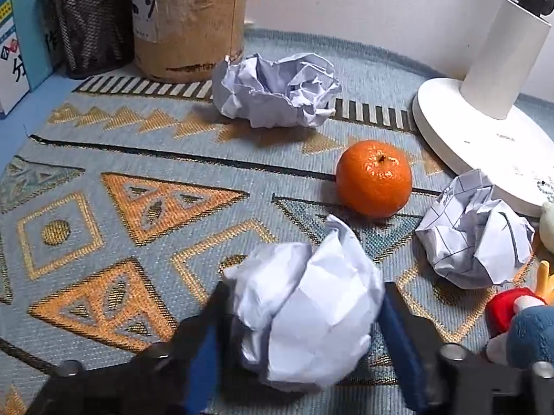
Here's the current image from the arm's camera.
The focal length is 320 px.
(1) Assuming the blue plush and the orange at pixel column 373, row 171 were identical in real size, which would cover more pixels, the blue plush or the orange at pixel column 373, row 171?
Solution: The blue plush.
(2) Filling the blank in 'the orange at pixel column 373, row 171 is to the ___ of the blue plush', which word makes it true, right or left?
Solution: Left.
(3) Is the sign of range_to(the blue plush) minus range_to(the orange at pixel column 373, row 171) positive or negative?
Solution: Negative.
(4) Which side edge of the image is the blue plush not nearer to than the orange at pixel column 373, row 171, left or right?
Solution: Left.
